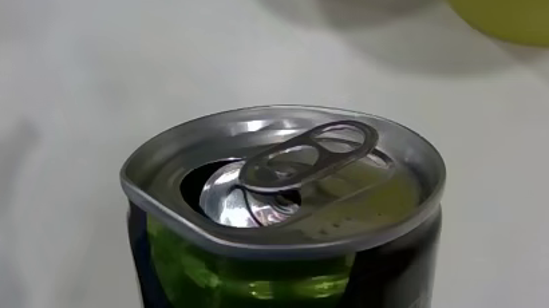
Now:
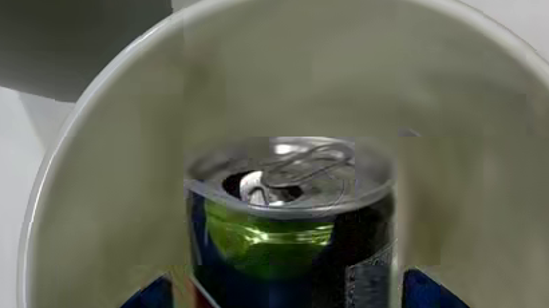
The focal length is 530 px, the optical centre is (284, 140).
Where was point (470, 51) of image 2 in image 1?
out of view
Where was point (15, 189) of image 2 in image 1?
[213, 5]
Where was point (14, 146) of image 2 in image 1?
out of view
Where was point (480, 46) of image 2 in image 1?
out of view
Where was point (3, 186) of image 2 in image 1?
[201, 7]
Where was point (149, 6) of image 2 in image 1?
out of view
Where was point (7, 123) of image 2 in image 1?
out of view
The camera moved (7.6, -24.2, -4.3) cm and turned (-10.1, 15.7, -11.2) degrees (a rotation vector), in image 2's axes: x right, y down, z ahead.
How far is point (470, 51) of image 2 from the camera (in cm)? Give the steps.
Same point in image 1: out of view, so can't triangulate
Estimated depth ≈ 19.4 cm
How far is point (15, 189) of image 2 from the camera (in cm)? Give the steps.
Same point in image 1: (213, 5)
Lens distortion: small
Corrected for the turn = (213, 5) rotated by (10.1, -15.7, 11.2) degrees = (88, -144)
Parallax in y = -144 - 189 = -333 px
Pixels from centre = -144 - 140 = -284 px
Depth = (focal length · move down - pixels from centre · move ahead) / parallax = (530 · (-24.2) - (-284) · (-4.3)) / (-333) = (-12826 - 1221.2) / (-333) = -14047.2 / (-333) = 42.2 cm
